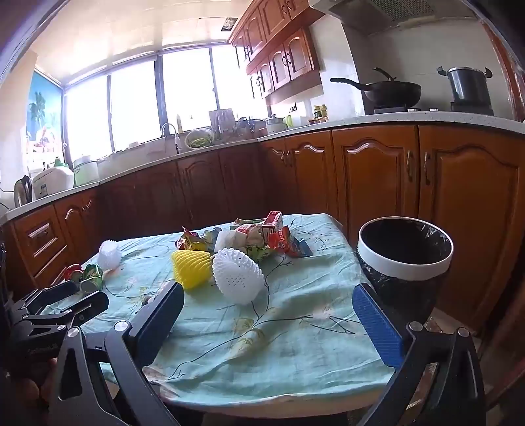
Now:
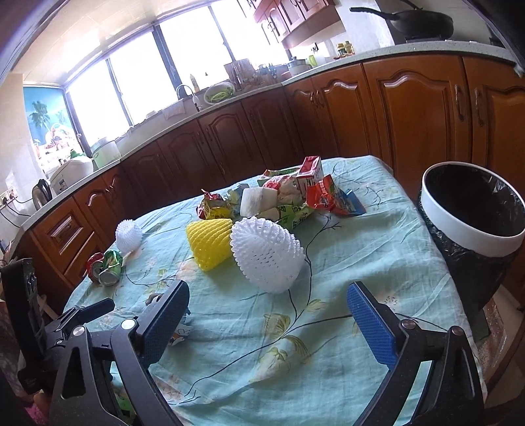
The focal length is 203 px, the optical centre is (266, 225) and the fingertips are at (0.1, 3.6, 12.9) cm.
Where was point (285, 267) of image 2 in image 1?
[251, 286]
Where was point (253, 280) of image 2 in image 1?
[226, 294]
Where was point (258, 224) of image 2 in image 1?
[234, 253]
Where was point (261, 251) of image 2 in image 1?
[234, 273]
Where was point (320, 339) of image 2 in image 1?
[275, 332]
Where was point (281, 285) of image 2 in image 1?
[247, 299]
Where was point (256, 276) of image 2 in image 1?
[229, 291]
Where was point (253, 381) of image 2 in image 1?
[228, 359]
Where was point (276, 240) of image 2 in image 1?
[245, 266]
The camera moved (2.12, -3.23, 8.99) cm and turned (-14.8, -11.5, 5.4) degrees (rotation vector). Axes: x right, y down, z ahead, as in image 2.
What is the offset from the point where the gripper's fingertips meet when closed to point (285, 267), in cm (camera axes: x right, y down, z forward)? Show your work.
In image 1: (251, 286)
Lens distortion: small
Without the rotation = (251, 286) rotated by (14.8, 11.5, -5.4) degrees = (295, 231)
Parallax in y = 231 - 267 = -36 px
Pixels from centre = 231 - 225 = 6 px
Depth = (focal length * move down - pixels from centre * move ahead) / parallax = (203 * (-3.23) - 6 * 8.99) / (-36) = (-655.69 - 53.94) / (-36) = -709.63 / (-36) = 19.7 cm
Right of the camera = (x - centre x) * depth / focal length = (285 - 266) * 19.7 / 203 = 1.8 cm
Down from the camera = (y - centre y) * depth / focal length = (267 - 225) * 19.7 / 203 = 4.1 cm
Offset = (right, down, depth) - fingertips = (1.8, 4.1, 19.7) - (0.1, 3.6, 12.9) = (1.7, 0.5, 6.8) cm
Between the fingers? no
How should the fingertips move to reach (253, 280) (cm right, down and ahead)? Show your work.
In image 1: (226, 294)
Lens distortion: too large to triangulate
Estimated depth: about 21.1 cm
Right of the camera: about -1.4 cm
Down from the camera: about 5.9 cm
Offset = (right, down, depth) - fingertips = (-1.4, 5.9, 21.1) - (0.1, 3.6, 12.9) = (-1.5, 2.3, 8.2) cm
Between the fingers? no
